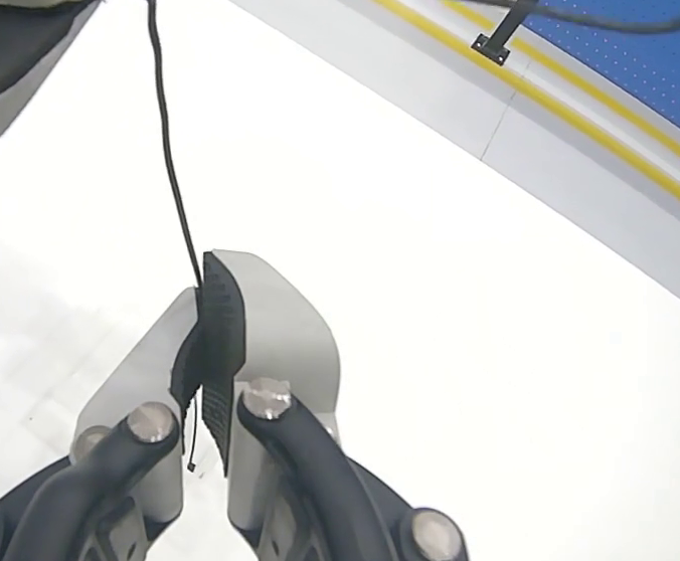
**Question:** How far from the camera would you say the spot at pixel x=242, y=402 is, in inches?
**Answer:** 3.2 in

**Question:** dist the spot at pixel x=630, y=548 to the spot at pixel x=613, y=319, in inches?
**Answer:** 6.8 in

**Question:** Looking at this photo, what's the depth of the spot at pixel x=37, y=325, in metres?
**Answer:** 0.250 m

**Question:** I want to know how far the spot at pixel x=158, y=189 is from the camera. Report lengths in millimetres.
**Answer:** 329 mm

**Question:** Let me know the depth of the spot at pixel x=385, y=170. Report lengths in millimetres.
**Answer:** 429 mm

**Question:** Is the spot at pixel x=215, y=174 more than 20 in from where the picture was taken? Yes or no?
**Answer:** no

